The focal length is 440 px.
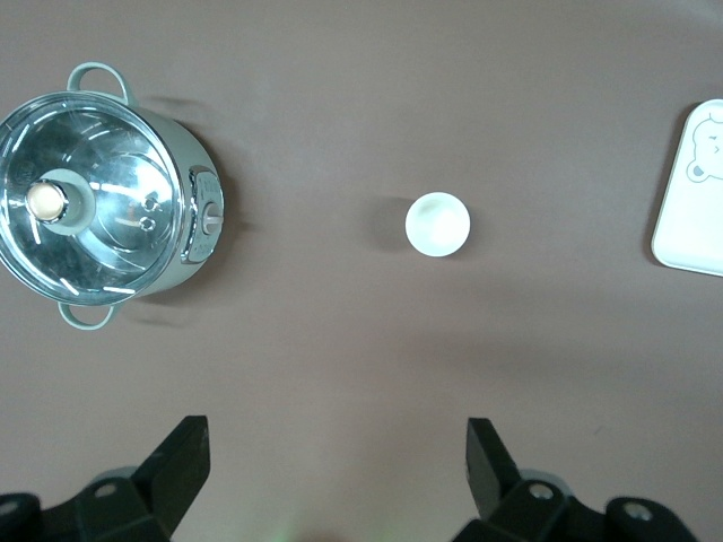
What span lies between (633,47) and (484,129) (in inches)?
8.47

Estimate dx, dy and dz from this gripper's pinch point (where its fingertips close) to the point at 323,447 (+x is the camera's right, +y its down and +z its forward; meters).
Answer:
(-0.053, 0.202, 0.506)

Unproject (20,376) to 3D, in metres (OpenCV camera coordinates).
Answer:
(-0.537, 0.157, 0.677)

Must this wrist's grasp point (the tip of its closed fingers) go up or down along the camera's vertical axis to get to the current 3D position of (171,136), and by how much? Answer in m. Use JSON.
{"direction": "up", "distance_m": 0.228}

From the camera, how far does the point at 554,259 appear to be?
2.007 ft

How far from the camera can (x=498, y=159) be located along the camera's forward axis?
1.955 ft

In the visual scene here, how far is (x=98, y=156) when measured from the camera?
0.56m

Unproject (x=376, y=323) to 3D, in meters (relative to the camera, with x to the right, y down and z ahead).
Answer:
(0.017, 0.069, 0.638)

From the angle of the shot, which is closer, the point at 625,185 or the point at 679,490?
the point at 625,185

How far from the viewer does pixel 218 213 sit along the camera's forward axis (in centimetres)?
55.9

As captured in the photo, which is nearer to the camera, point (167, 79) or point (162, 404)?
point (167, 79)

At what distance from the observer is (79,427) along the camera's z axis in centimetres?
68.5

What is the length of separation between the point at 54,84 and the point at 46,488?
0.63 meters

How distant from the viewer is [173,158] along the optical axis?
49.1 cm

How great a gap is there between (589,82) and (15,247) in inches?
29.52

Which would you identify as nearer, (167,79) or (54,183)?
(54,183)

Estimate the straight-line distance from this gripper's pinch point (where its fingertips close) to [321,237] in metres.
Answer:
0.48

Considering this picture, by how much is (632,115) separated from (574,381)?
375 mm

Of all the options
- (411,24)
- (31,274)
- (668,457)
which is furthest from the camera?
(668,457)

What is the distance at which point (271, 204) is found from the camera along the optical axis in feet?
2.03

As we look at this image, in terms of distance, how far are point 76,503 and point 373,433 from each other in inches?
23.38

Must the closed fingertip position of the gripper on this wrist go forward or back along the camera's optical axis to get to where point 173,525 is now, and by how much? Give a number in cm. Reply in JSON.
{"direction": "back", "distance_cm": 3.9}

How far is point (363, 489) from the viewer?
0.68 metres

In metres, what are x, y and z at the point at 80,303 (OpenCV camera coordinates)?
(-0.338, 0.032, 0.517)

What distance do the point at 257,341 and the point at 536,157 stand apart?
47.4cm

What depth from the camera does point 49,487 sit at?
70.3 centimetres

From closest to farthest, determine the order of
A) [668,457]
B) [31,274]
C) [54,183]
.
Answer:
1. [54,183]
2. [31,274]
3. [668,457]
